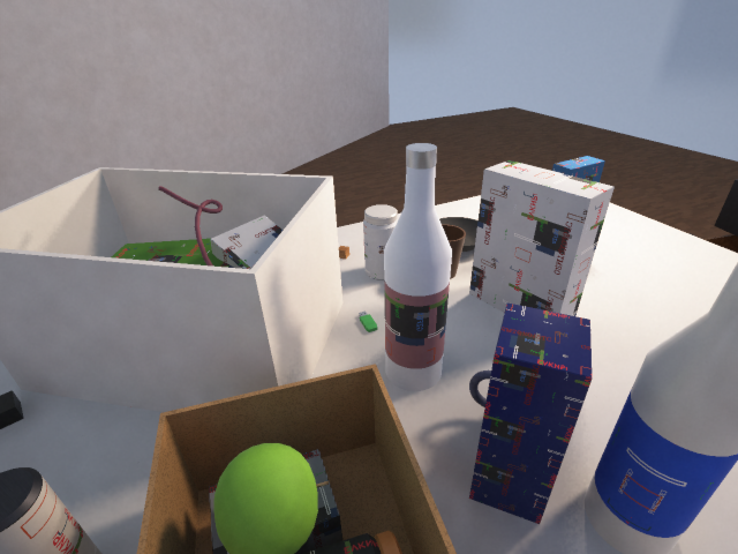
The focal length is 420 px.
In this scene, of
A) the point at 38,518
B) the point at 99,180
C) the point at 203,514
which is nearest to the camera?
the point at 38,518

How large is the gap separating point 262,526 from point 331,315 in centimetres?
37.6

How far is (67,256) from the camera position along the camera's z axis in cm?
41.2

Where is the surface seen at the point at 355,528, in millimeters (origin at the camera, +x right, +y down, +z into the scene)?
(-13, 238, 396)

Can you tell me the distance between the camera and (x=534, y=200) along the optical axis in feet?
1.819

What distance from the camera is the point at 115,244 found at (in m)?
0.693

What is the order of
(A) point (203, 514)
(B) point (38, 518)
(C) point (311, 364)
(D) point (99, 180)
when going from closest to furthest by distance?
(B) point (38, 518)
(A) point (203, 514)
(C) point (311, 364)
(D) point (99, 180)

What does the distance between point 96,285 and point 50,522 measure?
21.1 cm

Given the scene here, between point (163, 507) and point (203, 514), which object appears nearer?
point (163, 507)

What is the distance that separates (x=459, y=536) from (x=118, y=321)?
1.332 feet

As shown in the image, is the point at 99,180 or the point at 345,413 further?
the point at 99,180

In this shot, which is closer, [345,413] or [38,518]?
[38,518]

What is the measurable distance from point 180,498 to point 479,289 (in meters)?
0.508

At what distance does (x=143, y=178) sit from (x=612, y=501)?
0.715m

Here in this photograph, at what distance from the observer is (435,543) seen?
0.974 ft

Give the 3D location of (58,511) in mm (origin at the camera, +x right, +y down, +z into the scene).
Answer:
(-237, 179, 319)

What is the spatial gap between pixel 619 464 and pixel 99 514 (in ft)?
1.603

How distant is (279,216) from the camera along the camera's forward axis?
632mm

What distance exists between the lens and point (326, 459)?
45.7cm

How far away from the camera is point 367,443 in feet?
1.540

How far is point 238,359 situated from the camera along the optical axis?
1.446 feet

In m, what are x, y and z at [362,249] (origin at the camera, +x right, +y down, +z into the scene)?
(-0.013, -0.056, 0.860)

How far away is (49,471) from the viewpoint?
459 millimetres
